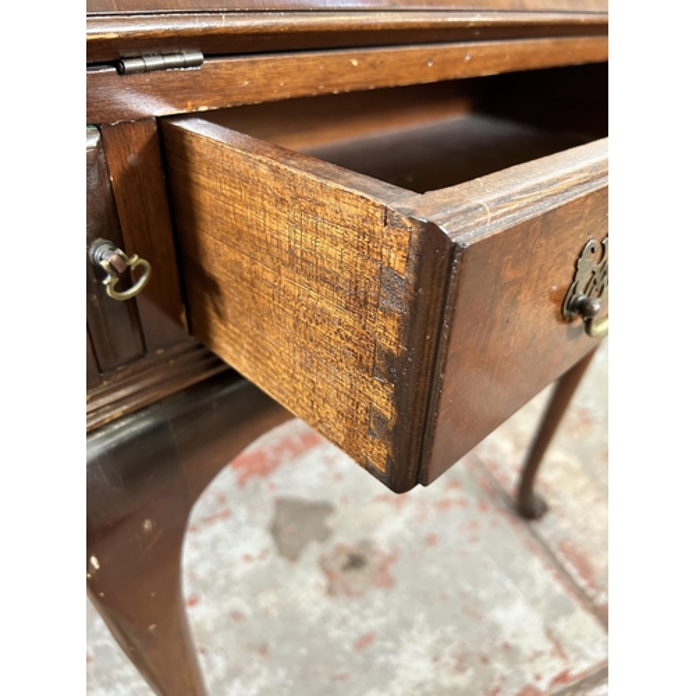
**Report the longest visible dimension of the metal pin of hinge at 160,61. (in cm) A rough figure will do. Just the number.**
4

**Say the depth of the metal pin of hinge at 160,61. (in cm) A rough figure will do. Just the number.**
44

